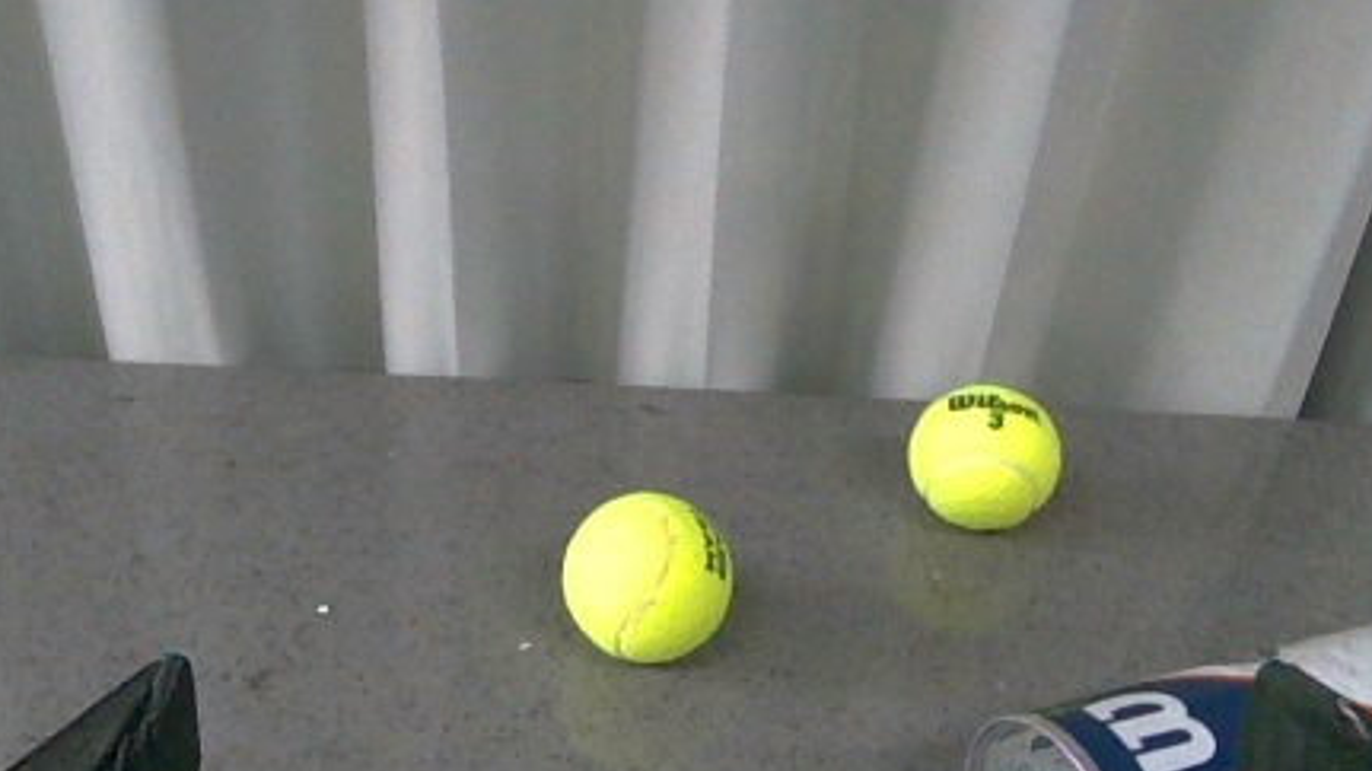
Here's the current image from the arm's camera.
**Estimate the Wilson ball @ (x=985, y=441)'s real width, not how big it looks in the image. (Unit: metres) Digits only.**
0.068

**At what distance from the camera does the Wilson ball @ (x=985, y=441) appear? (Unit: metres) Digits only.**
0.581

